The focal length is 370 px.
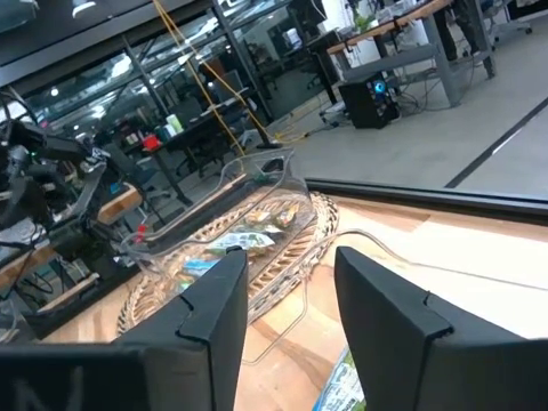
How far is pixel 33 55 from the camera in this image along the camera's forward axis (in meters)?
4.123

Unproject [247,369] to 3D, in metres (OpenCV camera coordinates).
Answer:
(-0.026, 0.156, 0.355)

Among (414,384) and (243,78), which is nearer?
(414,384)

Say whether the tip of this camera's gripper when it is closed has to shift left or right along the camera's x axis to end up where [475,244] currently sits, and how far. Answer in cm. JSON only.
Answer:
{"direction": "right", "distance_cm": 18.3}

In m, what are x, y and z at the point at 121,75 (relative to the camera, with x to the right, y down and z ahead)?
(-1.886, -1.603, 4.525)

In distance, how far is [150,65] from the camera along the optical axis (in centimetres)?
460.7

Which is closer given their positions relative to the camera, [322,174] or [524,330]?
[524,330]

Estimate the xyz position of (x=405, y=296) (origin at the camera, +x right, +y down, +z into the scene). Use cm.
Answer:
(2.6, 1.8, 7.5)

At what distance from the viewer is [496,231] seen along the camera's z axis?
1.183 ft

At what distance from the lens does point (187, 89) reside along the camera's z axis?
4799mm

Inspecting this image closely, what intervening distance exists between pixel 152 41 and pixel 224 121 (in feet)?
4.320

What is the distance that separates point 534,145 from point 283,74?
11.858 ft

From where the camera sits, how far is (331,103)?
5.203m

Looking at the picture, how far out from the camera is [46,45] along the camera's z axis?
411.1 centimetres

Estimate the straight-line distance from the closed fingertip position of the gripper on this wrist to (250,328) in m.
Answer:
0.325

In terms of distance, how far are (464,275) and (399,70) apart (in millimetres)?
3807

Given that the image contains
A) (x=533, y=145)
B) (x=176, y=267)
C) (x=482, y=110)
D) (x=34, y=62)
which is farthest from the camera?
(x=34, y=62)

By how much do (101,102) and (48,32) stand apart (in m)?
0.902

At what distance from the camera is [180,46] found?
4.697 metres

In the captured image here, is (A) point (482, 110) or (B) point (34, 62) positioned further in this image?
(B) point (34, 62)

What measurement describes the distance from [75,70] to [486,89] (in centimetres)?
441.0

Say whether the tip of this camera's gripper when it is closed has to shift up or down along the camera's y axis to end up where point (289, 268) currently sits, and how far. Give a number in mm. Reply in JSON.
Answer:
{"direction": "down", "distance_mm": 61}

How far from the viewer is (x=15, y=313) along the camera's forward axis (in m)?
0.616

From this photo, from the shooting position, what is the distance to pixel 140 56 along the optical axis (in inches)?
179.57

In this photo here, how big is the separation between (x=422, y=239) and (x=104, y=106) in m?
4.839

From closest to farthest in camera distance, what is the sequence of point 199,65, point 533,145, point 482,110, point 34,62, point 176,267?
point 176,267, point 533,145, point 482,110, point 34,62, point 199,65

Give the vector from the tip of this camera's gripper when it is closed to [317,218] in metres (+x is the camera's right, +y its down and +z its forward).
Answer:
(0.057, 0.002, 0.443)
